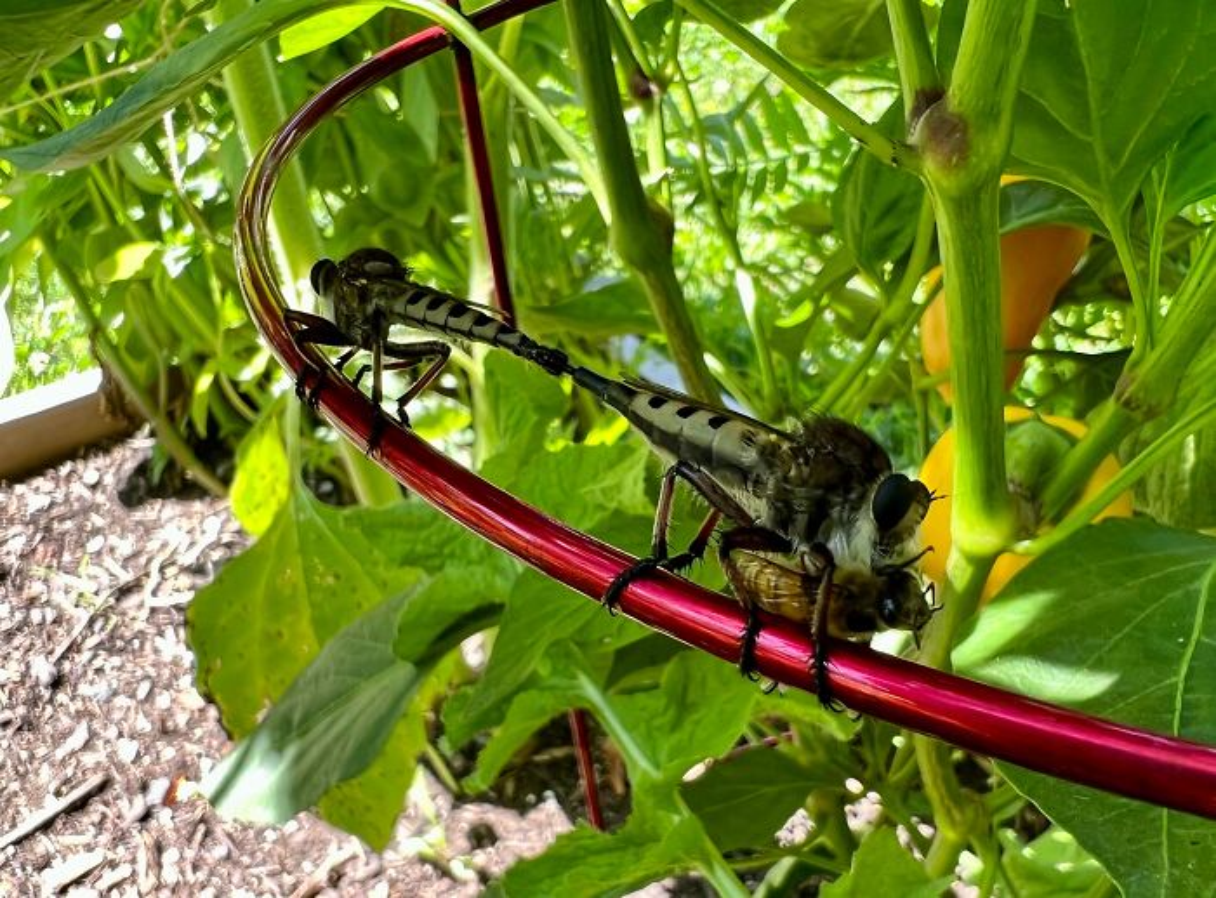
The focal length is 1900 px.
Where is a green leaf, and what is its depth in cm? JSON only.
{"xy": [320, 591], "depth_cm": 31.9}
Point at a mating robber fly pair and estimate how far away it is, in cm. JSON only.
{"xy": [735, 462], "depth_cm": 15.1}
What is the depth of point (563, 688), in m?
0.239
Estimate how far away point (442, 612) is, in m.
0.233
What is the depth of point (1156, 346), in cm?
17.1
